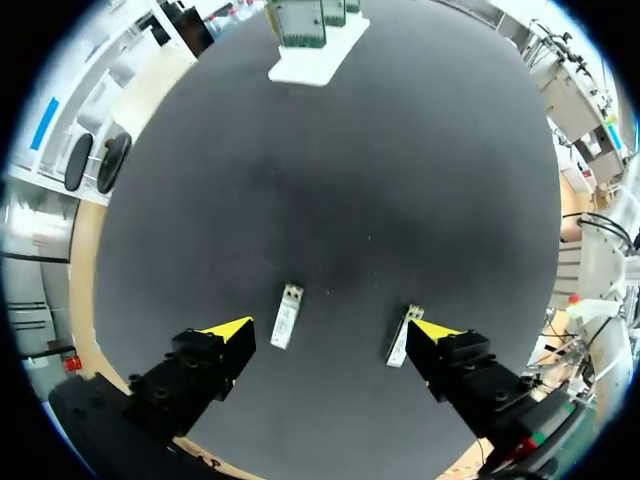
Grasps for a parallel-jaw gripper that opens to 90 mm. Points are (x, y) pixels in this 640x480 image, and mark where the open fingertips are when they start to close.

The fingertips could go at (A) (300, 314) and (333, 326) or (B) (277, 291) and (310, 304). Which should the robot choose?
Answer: B

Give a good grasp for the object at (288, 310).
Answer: [[267, 309], [308, 324]]

